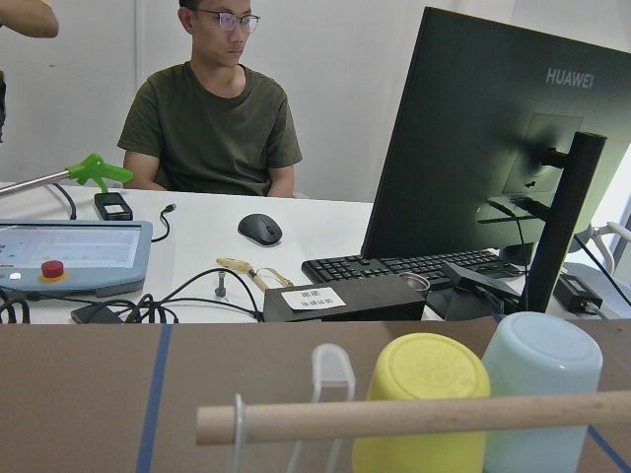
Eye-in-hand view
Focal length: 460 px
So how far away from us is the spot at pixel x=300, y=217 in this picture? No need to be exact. The camera is 1083mm from the spot at pixel x=300, y=217.
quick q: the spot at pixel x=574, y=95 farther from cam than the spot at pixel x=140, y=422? Yes.
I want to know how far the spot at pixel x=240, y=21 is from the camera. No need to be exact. About 1189mm.
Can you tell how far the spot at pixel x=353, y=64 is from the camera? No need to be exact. About 2317mm from the camera.
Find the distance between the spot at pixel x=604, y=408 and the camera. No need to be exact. 200mm.
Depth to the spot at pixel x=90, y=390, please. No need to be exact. I'd estimate 391mm.
